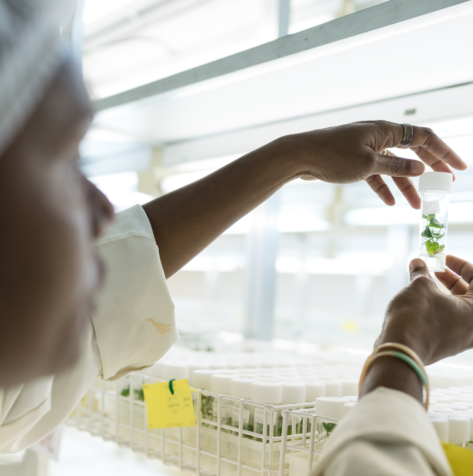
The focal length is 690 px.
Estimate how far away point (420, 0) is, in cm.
64.1
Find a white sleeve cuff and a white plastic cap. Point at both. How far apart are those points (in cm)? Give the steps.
White sleeve cuff: pixel (133, 299), depth ~ 66.9 cm
White plastic cap: pixel (436, 182), depth ~ 69.5 cm
Offset in the image plane ~ 32.4 cm
Depth offset = 69.5 - 66.9 = 2.6 cm
Straight-line distance = sqrt(offset in the image plane**2 + depth offset**2) = sqrt(32.4**2 + 2.6**2) = 32.5 cm
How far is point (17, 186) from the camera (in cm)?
42.3
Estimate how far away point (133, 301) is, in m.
0.669
